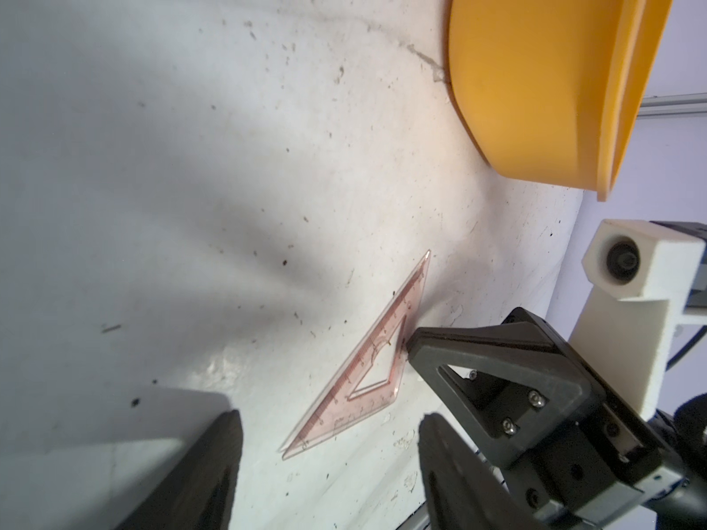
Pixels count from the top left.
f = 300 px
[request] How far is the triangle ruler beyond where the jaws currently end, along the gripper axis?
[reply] Approximately 3.2cm.
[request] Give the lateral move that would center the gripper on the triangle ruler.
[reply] 0.5cm to the right, roughly.
